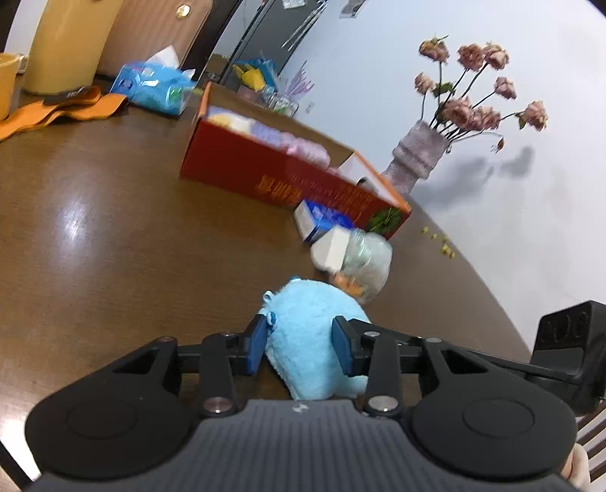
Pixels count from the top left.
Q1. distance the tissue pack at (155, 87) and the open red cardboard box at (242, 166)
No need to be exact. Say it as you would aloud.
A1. Twenty-four centimetres.

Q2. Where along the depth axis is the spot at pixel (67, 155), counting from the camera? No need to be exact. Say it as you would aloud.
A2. Twenty centimetres.

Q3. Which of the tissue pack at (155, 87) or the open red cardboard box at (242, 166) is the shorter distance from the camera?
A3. The open red cardboard box.

